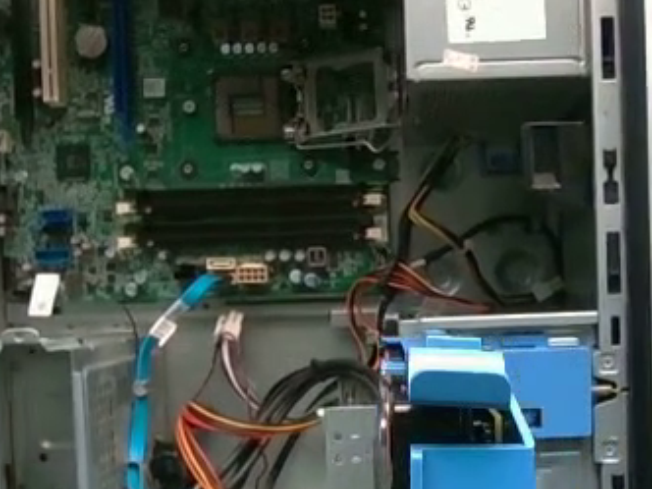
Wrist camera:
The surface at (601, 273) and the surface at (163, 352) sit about 285 mm from each other.
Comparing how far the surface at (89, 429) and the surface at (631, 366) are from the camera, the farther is the surface at (89, 429).
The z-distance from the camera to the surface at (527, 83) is 353 mm.
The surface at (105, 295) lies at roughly 497 mm from the camera.
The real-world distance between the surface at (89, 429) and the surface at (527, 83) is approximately 260 mm.
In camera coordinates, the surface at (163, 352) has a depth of 497 mm.
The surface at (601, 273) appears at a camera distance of 325 mm.
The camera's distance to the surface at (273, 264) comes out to 485 mm.
